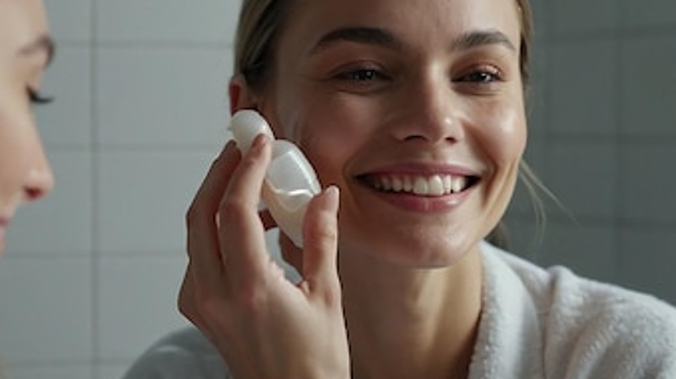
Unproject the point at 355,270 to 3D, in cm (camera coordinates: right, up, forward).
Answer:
(1, -6, 126)

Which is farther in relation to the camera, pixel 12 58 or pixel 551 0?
pixel 551 0

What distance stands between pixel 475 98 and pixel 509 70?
0.12ft

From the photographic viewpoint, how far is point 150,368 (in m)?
1.28

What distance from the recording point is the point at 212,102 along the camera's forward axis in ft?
6.29

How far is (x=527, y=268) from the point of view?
1338mm

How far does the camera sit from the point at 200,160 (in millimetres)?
1927

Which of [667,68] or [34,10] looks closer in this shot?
[34,10]

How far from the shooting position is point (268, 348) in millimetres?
1017

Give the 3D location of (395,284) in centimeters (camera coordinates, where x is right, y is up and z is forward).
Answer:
(5, -8, 125)

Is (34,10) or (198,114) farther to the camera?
(198,114)

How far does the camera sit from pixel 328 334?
103 centimetres

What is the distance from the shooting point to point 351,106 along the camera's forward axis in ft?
3.88

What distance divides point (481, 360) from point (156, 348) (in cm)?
27

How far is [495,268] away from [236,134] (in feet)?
1.00

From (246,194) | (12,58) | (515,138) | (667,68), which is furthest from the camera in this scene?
(667,68)

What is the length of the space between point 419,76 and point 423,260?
14 cm

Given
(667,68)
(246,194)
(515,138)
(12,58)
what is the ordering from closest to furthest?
(12,58), (246,194), (515,138), (667,68)

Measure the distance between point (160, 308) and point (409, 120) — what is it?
0.83 m

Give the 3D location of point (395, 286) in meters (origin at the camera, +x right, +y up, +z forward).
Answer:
(0.05, -0.08, 1.25)

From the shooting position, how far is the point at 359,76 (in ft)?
3.91

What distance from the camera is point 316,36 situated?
3.97 ft

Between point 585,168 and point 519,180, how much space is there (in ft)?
0.24
